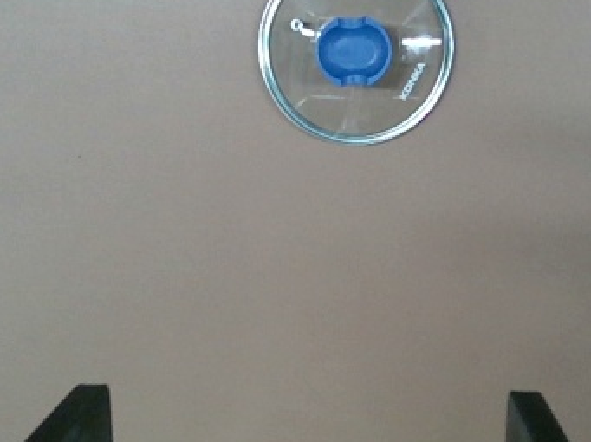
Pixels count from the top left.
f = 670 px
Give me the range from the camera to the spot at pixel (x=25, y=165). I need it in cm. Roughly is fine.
About 67 cm.
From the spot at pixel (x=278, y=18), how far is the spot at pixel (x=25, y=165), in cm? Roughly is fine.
29 cm or so.
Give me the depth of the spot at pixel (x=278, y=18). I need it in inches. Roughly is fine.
Maybe 23 in.
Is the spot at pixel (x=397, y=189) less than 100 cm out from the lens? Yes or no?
yes
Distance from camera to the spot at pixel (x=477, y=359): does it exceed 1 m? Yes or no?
no
